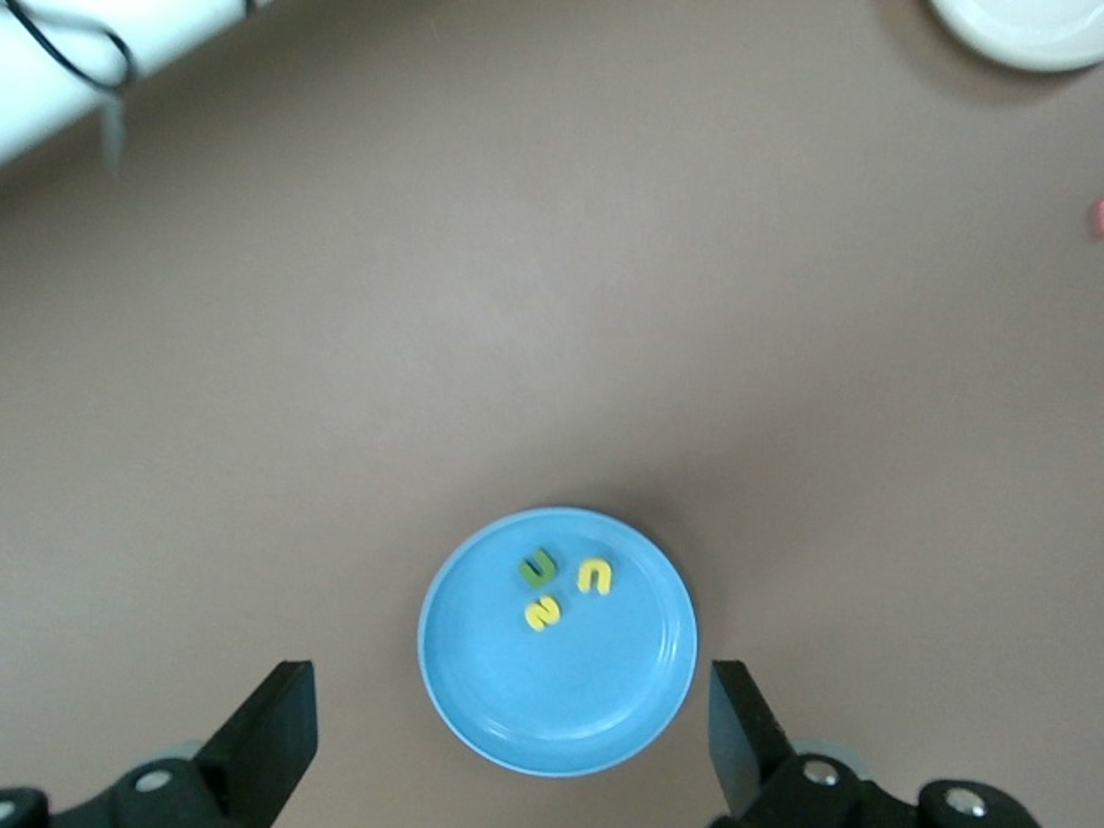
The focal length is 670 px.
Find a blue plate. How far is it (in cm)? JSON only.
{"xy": [570, 697], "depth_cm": 49.6}
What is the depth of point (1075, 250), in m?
0.481
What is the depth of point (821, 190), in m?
0.477
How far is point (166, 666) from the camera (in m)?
0.496
